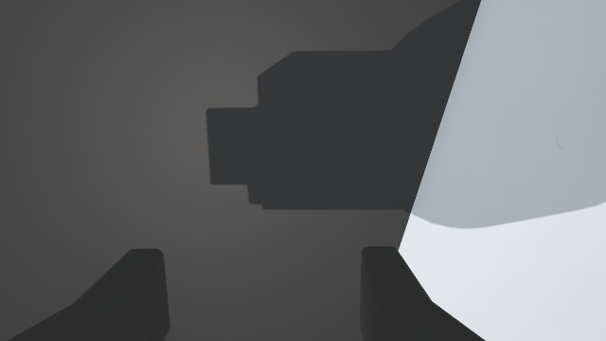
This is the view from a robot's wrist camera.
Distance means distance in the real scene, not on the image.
[INFO] the spot at (330, 283) / the spot at (25, 296) distance: 135 millimeters
[INFO] the spot at (330, 283) camera depth: 191 millimeters
[INFO] the spot at (54, 165) distance from lens: 181 millimeters
[INFO] camera range to the spot at (424, 205): 183 millimeters
[INFO] straight-line distance the spot at (54, 165) to the spot at (424, 205): 152 millimeters
